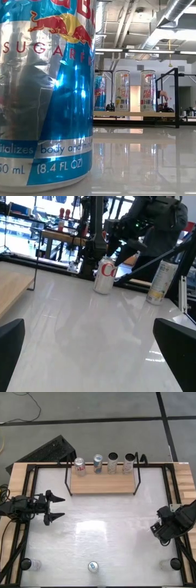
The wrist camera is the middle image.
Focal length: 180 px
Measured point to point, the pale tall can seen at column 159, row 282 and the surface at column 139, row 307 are 0.12 meters apart.
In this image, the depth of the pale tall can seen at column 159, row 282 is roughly 0.66 meters.
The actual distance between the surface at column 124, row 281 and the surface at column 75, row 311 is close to 0.34 meters.
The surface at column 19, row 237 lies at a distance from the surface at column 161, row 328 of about 3.86 meters.
